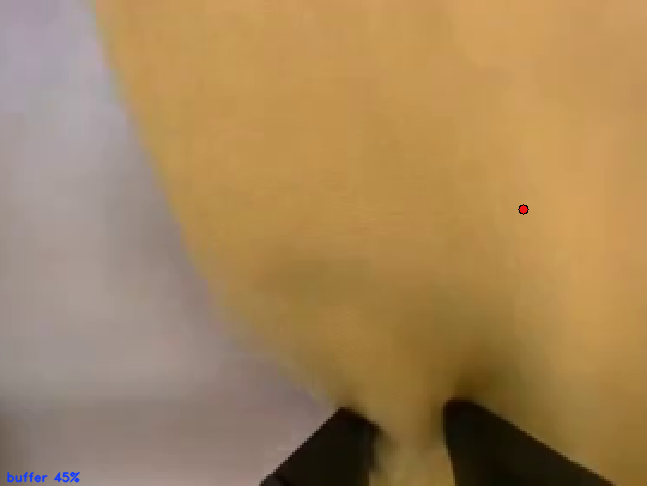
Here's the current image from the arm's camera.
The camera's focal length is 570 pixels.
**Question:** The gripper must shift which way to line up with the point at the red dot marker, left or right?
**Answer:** right

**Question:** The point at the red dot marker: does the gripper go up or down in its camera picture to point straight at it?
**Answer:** up

